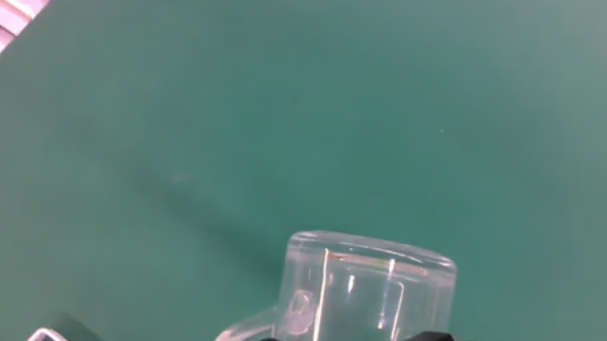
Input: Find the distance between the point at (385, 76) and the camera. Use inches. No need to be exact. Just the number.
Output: 19
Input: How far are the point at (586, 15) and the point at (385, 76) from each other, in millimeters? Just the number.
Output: 200
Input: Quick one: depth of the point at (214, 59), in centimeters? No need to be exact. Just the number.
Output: 48
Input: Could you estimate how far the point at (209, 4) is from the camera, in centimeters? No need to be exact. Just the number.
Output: 50
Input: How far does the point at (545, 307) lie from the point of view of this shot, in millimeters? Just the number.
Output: 431
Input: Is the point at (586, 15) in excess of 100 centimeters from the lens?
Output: no
